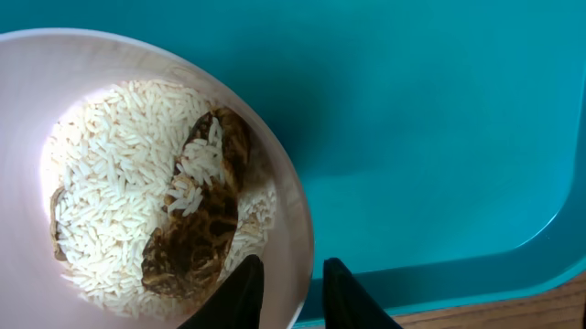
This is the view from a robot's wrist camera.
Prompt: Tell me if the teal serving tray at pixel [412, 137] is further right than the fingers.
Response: yes

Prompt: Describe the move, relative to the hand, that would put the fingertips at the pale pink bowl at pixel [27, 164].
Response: Looks like 9.7 centimeters left, 2.5 centimeters up and 2.6 centimeters forward.

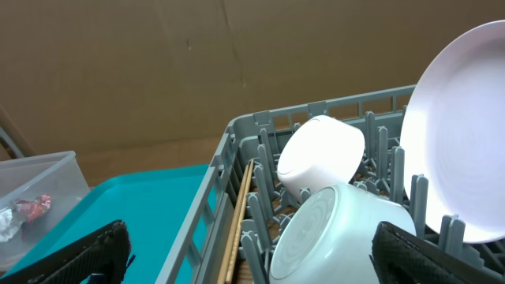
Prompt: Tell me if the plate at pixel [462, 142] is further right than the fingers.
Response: yes

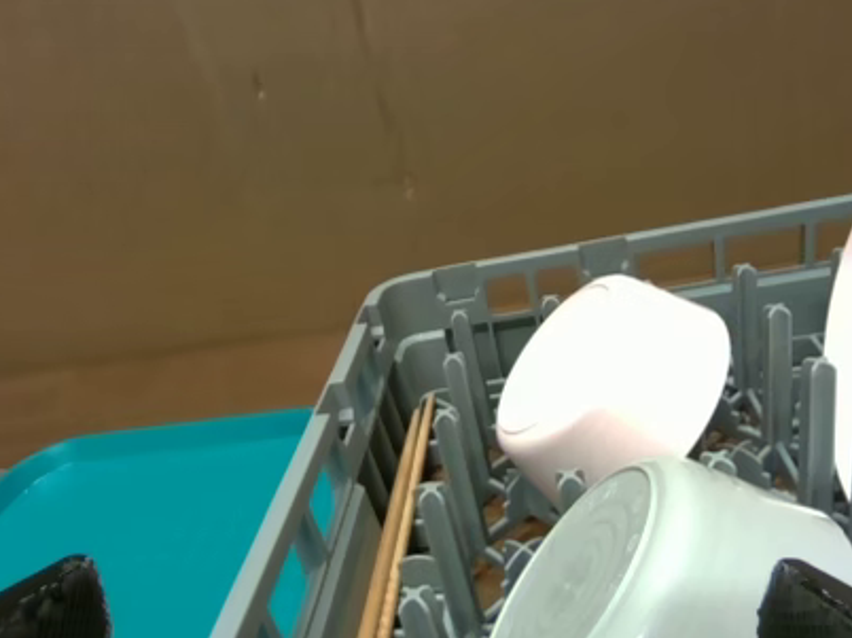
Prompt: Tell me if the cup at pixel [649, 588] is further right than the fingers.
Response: yes

